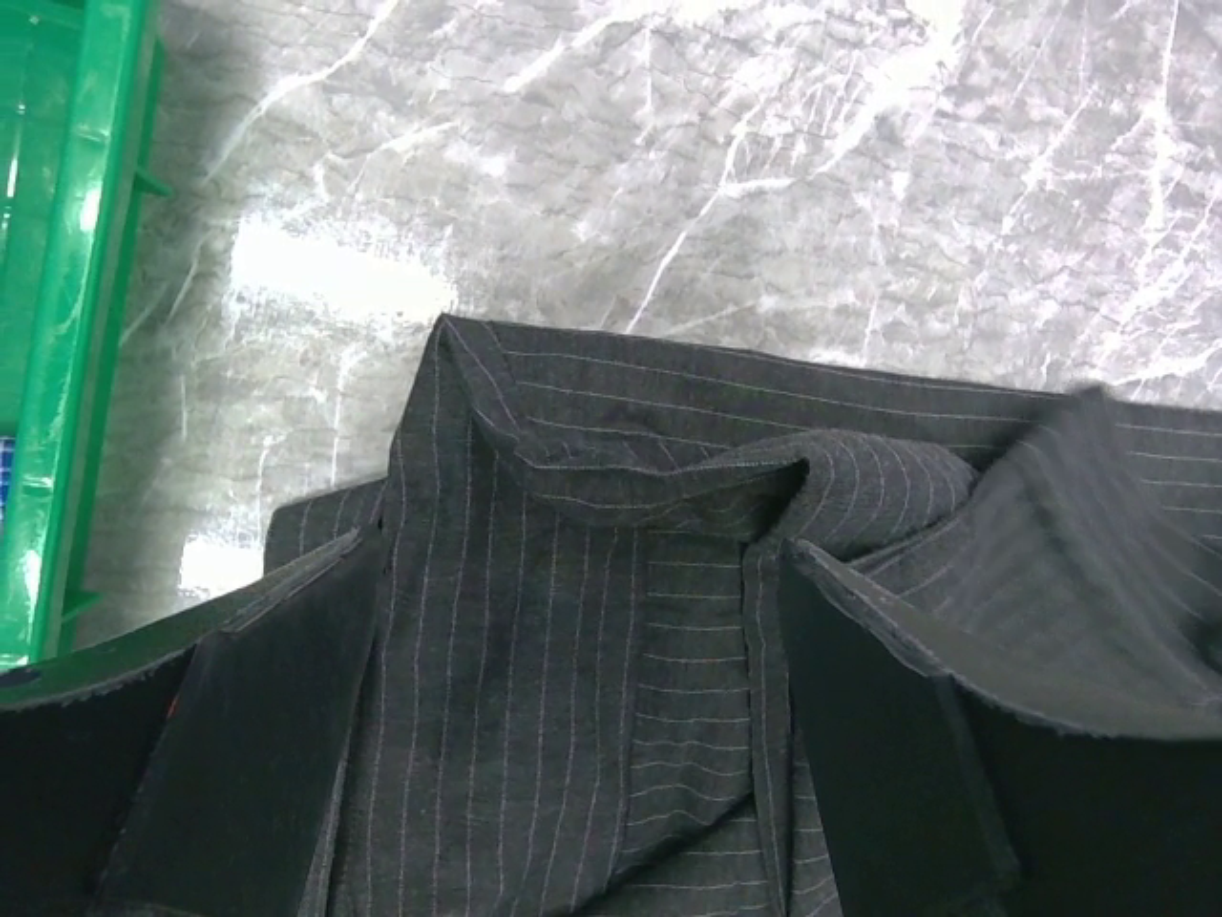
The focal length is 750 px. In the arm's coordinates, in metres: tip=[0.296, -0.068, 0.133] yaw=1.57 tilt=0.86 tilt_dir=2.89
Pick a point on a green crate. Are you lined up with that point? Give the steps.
Green crate: at (79, 58)
Where the gripper would land, going straight down: (504, 498)
Error right in the image ≈ -0.105 m
Error up in the image ≈ 0.107 m
Image right, in the arm's axes = (cos(yaw), sin(yaw)) = (cos(1.57), sin(1.57)) = (0.001, 1.000)
Image up, in the arm's axes = (-sin(yaw), cos(yaw)) = (-1.000, 0.001)
Move = error right × image right + error up × image up = -0.105 × (0.001, 1.000) + 0.107 × (-1.000, 0.001) = (-0.107, -0.105) m
New position = tip + move = (0.296, -0.068) + (-0.107, -0.105) = (0.189, -0.173) m
Distance to move = √((-0.107)² + (-0.105)²) = 0.150 m
Lined up (within 0.02 m)? 0.150 ≥ 0.02, so no
